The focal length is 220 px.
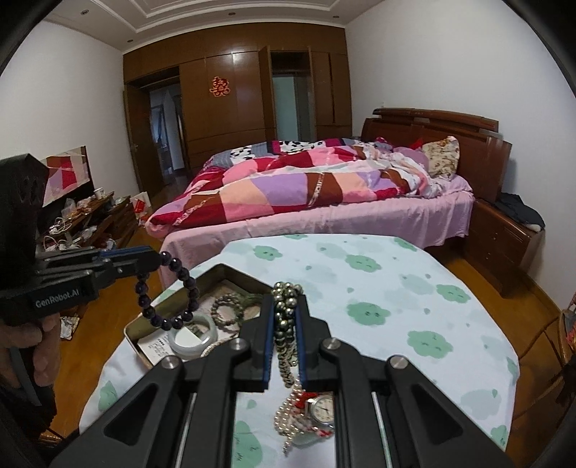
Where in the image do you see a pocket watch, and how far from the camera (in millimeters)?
[324,409], 177 millimeters

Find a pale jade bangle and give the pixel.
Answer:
(192, 336)

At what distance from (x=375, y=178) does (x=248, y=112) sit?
2507mm

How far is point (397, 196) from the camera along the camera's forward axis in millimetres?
1076

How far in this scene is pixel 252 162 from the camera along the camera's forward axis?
1189 mm

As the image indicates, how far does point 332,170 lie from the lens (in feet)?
3.670

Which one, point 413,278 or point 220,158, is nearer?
point 413,278

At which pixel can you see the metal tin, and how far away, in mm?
(139, 325), 244 mm

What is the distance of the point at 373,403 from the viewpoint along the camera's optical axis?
4.8 centimetres

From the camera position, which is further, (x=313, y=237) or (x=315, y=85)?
(x=315, y=85)

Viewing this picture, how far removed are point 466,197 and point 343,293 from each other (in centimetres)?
140.2

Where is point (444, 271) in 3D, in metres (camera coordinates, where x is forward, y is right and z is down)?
(0.336, 0.314, 0.049)

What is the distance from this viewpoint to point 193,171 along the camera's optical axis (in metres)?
3.075

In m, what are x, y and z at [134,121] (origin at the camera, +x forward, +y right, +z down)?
(2.436, -2.249, -1.920)

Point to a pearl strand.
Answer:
(288, 424)

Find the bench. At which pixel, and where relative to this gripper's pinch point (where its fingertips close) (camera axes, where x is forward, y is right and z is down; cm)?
(395, 287), offset (19.8, 18.9, 3.3)

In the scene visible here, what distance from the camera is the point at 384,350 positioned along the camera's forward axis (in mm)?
238

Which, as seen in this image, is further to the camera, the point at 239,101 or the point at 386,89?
the point at 239,101

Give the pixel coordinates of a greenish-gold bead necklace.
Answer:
(284, 313)

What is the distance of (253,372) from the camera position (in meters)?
0.067

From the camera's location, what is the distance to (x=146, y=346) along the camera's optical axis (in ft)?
0.803

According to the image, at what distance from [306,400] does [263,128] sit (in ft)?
11.061

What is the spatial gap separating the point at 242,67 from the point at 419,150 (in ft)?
8.714
